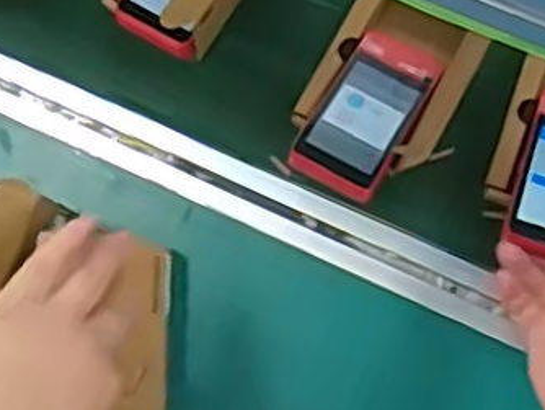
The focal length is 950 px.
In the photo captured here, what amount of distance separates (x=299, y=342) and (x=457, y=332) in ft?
0.346

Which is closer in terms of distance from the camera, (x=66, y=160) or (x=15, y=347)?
(x=15, y=347)

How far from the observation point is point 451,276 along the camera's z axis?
66.5cm

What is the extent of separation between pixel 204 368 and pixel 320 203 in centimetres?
13.7

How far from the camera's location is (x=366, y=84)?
659 mm

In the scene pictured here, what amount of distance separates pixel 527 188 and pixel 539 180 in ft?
0.039

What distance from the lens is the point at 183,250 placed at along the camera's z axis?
2.220 ft

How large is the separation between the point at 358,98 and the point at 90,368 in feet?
0.878

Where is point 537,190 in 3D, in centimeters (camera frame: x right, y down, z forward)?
(17.5, -0.9, 61.8)

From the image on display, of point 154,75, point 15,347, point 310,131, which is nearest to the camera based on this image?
point 15,347

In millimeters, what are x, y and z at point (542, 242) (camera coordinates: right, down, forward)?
(173, 25, 601)

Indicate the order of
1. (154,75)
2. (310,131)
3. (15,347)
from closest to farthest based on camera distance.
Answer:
1. (15,347)
2. (310,131)
3. (154,75)

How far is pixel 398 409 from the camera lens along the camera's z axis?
0.634 metres

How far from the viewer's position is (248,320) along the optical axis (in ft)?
2.142

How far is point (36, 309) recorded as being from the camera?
491mm

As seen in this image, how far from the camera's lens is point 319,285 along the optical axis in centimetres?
65.0

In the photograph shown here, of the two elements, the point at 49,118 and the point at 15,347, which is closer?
the point at 15,347

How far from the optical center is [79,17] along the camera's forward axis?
0.723 meters

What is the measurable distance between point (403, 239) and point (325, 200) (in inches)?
2.45

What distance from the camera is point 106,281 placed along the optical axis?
528mm

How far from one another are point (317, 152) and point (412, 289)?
115 millimetres

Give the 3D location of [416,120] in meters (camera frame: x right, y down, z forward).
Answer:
(0.099, -0.058, 0.646)
